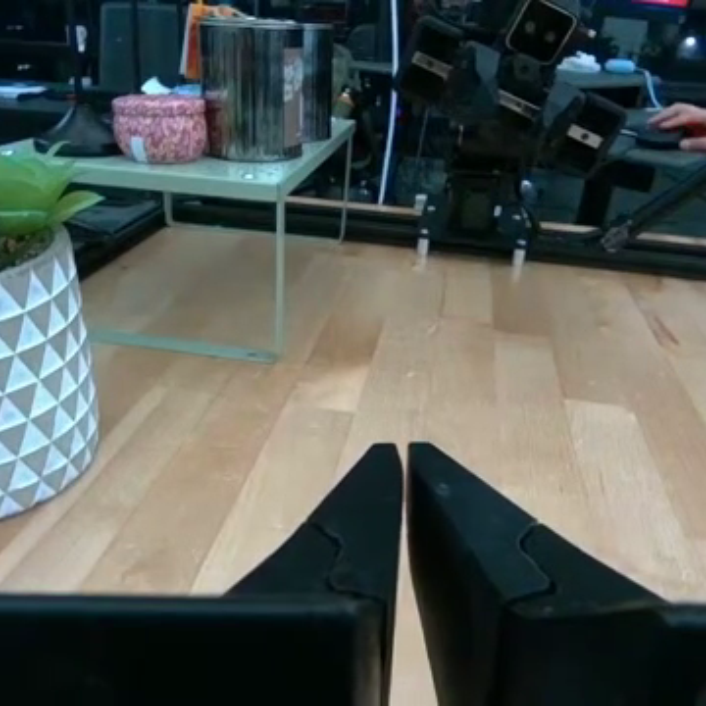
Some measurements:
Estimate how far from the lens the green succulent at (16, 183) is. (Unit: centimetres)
approximately 27.4 centimetres
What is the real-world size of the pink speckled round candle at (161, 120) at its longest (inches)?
approximately 2.4 inches
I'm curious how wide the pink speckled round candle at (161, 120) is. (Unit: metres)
approximately 0.041 metres
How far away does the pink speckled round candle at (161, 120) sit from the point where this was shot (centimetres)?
approximately 41.5 centimetres
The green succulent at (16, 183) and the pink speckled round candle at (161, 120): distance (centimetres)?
approximately 16.4 centimetres
